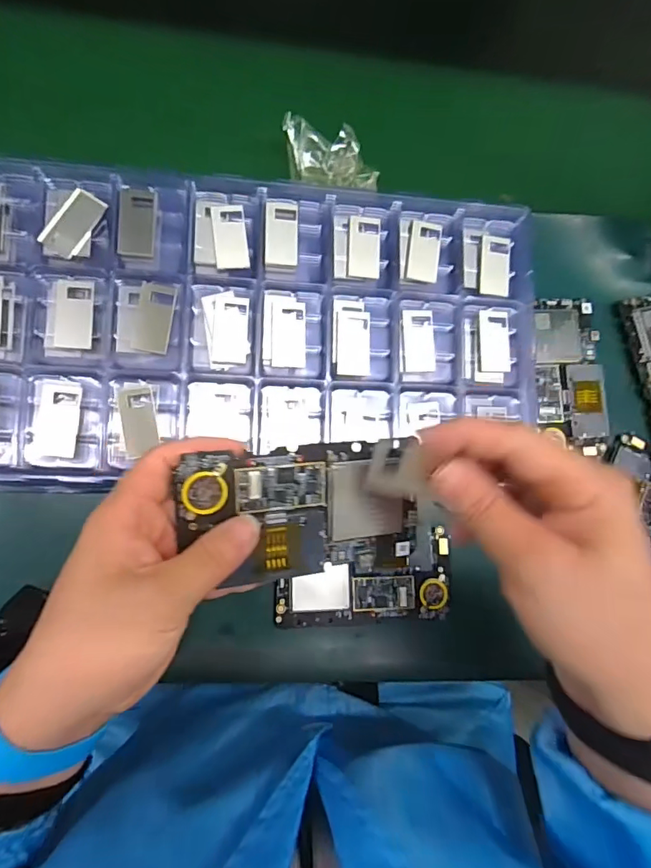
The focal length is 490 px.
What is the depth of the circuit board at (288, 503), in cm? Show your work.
Endpoints: (175, 524), (437, 506)
Real size ≈ 13.2 cm
Size in the image = √((437 - 175)² + (524 - 506)²) = 263 px
Distance from the camera = focal length · real size / size in the image = 490 · 13.2 / 263 = 24.6 cm
